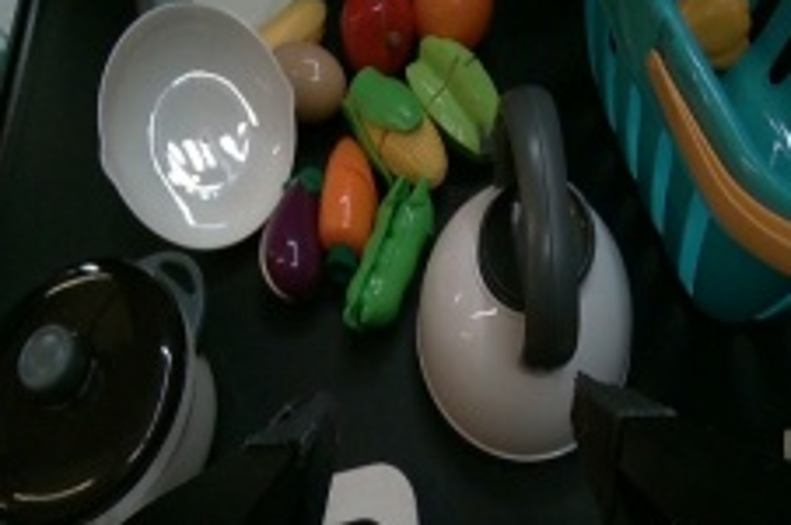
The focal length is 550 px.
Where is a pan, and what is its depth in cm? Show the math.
Location: (194, 110)
Endpoints: (103, 73), (281, 73)
Apparent span = 281 - 103 = 178 px
Real span: about 10.7 cm
Distance from the camera = focal length * real span / apparent span = 550 * 10.7 / 178 = 33.1 cm
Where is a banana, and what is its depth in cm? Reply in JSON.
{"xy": [302, 19], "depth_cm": 38.1}
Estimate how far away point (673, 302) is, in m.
0.32
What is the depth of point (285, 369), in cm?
32.6
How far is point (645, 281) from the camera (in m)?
0.33
